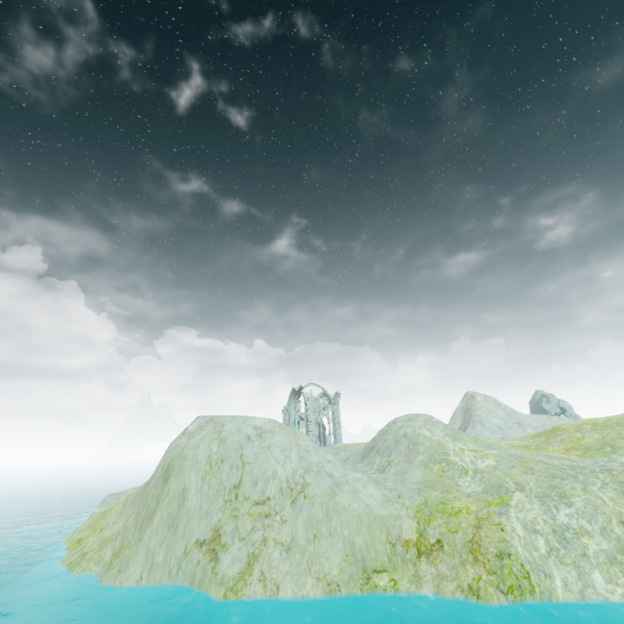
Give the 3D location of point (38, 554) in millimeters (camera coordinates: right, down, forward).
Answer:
(-27105, 24013, 30922)

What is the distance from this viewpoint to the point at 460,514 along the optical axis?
639 inches

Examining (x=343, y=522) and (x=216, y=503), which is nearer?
(x=343, y=522)

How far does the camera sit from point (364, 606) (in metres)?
13.4

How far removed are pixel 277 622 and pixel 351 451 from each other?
61.6 ft

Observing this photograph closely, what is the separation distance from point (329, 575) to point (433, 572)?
4.79 meters

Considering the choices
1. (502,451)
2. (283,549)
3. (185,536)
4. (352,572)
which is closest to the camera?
(352,572)

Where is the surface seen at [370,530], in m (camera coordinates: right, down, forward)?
(3.05, 11.33, 16.16)

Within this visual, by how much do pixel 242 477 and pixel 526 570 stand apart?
584 inches

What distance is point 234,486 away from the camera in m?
19.1

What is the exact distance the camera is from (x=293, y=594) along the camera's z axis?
14.1 m

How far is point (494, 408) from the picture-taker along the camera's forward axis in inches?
2490

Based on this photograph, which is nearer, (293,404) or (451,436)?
(451,436)

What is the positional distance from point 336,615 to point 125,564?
12.2 meters

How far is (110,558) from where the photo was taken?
18578mm

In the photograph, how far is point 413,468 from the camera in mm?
21406

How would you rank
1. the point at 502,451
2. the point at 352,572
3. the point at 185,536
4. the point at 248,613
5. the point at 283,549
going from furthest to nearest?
1. the point at 502,451
2. the point at 185,536
3. the point at 283,549
4. the point at 352,572
5. the point at 248,613

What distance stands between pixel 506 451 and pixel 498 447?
0.67 metres

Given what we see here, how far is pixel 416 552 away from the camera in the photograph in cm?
1522

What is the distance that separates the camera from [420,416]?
26062 millimetres

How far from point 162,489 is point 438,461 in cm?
1799

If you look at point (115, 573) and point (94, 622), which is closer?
point (94, 622)

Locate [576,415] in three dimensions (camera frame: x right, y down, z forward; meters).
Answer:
(52.05, 20.42, 61.34)
